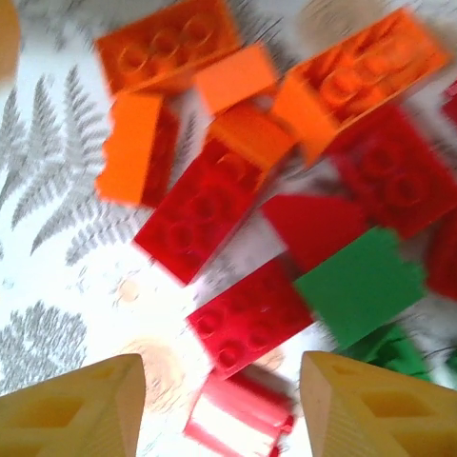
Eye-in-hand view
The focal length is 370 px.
1. Determine the left-right offset of the green brick at pixel (365, 285) from the fingertips. Report lengths in centimeters.
Something like 5.4 centimetres right.
2. What is the lateral distance, with direction, from the gripper tips to the orange brick at pixel (245, 75)? Report lengths in centimeters.
It comes to 1.0 centimetres right.
3. Is the small red lego at pixel (240, 418) left or right of the gripper, and by how much? Report lengths in centimeters.
About 0.9 centimetres right.
4. Do the fingers need to come up or go down in the wrist cam's view to aim at the small red lego at pixel (240, 418)?
Down, as the camera sees it.
5. What's the remaining forward stroke to the small red lego at pixel (240, 418)? Report lengths in centimeters.
Close to 4.6 centimetres.
6. Along the gripper's pointing direction, would the orange brick at pixel (245, 75) lie beyond a 4 centimetres advance? (Y/N)
Y.
7. Along the approach direction, how far must the gripper still advance to reach the green brick at pixel (365, 285)? Report lengths in centimeters.
The green brick at pixel (365, 285) is 4.8 centimetres ahead.
